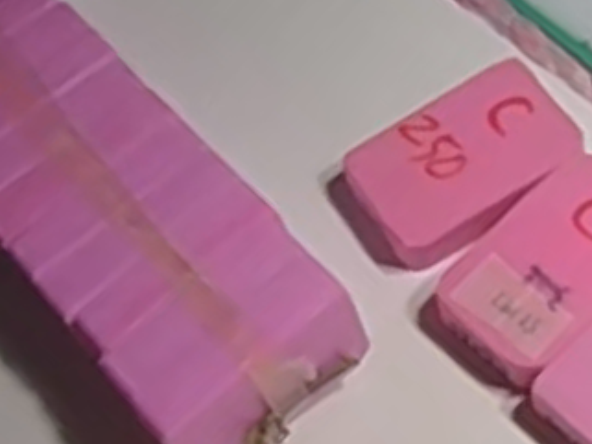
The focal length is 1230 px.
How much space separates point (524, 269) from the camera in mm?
376

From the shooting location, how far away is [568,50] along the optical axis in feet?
1.43

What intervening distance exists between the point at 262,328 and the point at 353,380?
53 millimetres

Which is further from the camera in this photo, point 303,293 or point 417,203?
point 417,203

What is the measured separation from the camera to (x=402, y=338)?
38.9cm

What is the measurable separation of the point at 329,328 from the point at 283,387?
0.02 m

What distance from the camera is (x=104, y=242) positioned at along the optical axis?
383 mm

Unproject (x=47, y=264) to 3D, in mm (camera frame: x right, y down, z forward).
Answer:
(-77, 13, 384)

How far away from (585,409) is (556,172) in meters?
0.08

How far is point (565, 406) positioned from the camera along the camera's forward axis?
354mm

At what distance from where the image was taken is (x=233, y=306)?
1.171ft

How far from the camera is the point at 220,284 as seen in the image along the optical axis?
0.36 m

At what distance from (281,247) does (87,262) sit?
62 millimetres

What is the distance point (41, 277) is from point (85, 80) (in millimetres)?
77

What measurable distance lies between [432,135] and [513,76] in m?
0.04

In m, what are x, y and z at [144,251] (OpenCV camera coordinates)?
(-0.046, 0.009, 0.379)

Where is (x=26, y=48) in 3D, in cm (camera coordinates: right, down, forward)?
(-9.2, -5.9, 43.3)

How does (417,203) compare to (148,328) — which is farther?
(417,203)

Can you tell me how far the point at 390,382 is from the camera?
1.263 ft

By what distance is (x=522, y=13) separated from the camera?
0.45 meters
